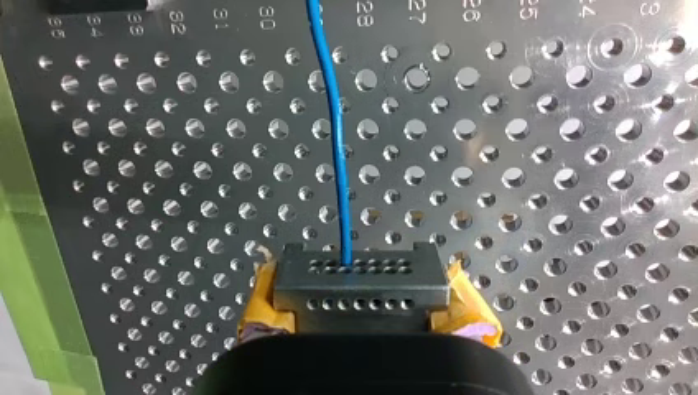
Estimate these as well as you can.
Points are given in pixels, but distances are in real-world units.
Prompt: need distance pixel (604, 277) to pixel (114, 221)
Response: 23.7 centimetres

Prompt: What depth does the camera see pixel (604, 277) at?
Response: 21.4 centimetres

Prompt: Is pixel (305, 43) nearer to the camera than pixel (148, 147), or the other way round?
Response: pixel (305, 43)

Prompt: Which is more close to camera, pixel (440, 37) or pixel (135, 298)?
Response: pixel (440, 37)

